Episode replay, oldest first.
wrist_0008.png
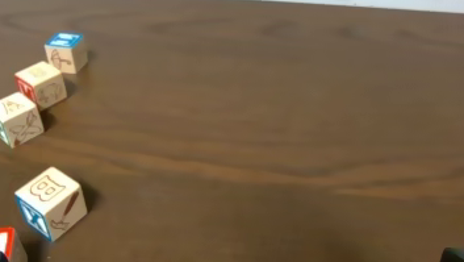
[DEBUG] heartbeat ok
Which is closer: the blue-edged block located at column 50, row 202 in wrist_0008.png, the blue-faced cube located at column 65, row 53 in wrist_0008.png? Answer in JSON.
{"result": "blue-edged block"}
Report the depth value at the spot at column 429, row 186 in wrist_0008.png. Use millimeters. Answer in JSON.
{"result_mm": 327}
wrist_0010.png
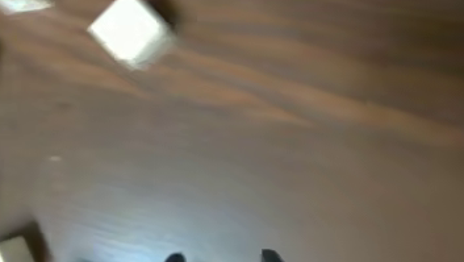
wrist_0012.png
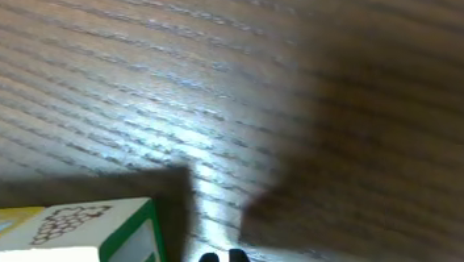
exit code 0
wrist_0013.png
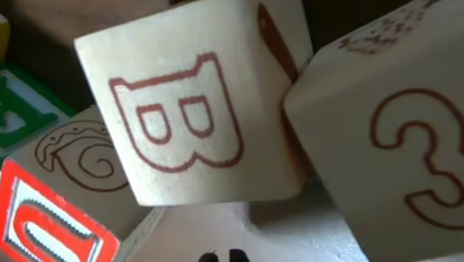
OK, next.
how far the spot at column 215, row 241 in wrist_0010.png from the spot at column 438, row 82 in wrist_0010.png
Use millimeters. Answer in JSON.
{"result_mm": 164}
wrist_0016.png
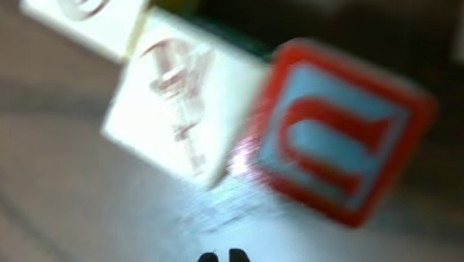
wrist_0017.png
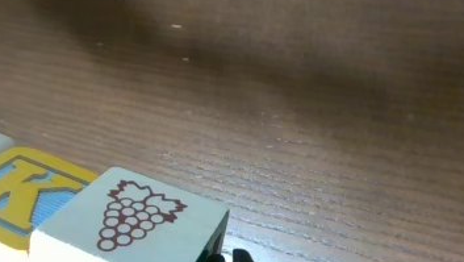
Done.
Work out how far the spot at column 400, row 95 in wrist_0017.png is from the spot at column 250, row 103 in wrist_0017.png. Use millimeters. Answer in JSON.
{"result_mm": 65}
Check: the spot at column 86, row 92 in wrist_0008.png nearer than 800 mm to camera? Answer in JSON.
{"result": true}
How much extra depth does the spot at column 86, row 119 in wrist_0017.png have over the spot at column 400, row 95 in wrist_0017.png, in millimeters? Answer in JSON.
{"result_mm": 36}
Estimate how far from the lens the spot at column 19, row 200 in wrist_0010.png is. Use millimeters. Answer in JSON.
{"result_mm": 277}
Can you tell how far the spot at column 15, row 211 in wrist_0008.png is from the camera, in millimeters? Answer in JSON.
{"result_mm": 290}
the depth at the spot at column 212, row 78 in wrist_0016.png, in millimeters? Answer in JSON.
{"result_mm": 88}
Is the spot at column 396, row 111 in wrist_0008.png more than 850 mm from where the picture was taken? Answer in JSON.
{"result": false}
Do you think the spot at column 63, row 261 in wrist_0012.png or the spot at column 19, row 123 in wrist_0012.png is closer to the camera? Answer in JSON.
{"result": "spot at column 63, row 261 in wrist_0012.png"}
